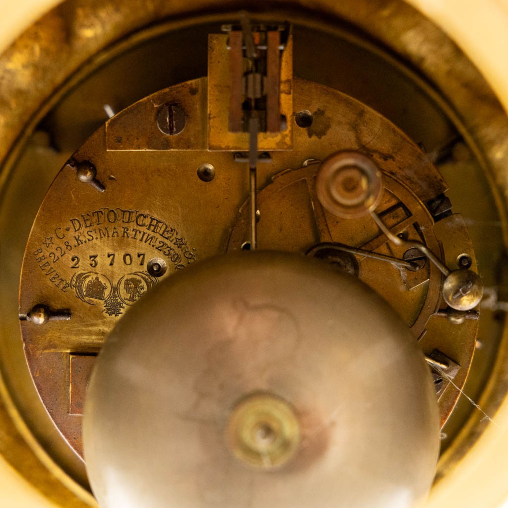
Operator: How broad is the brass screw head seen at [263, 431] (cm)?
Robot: roughly 1.1 cm
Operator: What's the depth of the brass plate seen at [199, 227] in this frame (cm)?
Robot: roughly 16.2 cm
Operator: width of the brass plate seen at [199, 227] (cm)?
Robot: roughly 8.4 cm
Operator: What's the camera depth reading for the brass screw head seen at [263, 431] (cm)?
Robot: roughly 11.8 cm
